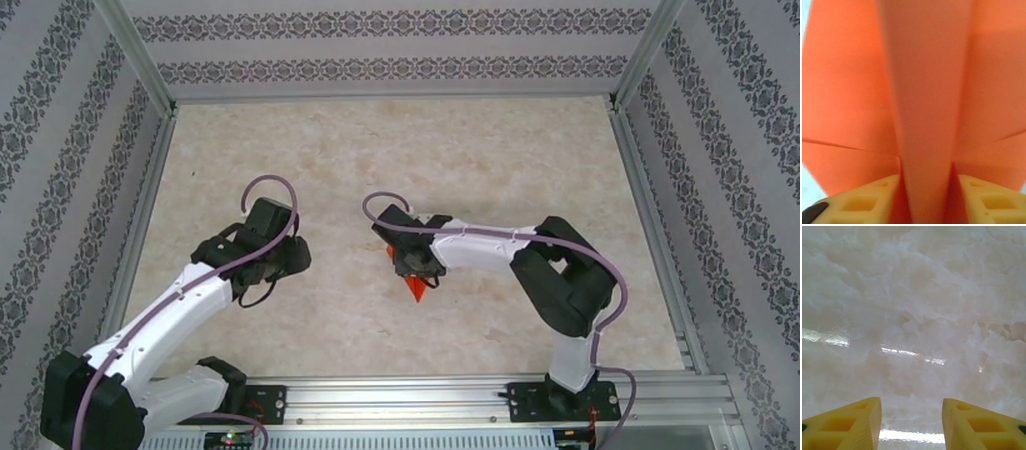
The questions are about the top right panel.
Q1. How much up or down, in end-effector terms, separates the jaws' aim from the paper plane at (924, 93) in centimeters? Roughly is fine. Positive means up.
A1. +5

